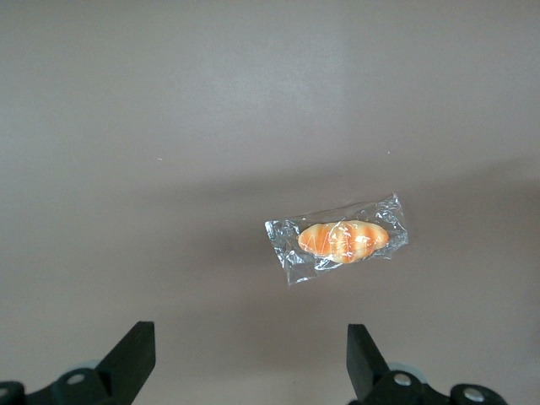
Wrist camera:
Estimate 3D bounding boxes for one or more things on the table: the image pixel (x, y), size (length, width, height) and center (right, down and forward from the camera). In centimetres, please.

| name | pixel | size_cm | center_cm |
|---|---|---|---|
| plastic wrapped bread | [307, 246] | [20.5, 10.2, 3.9] | [10.6, 5.9, 48.8] |

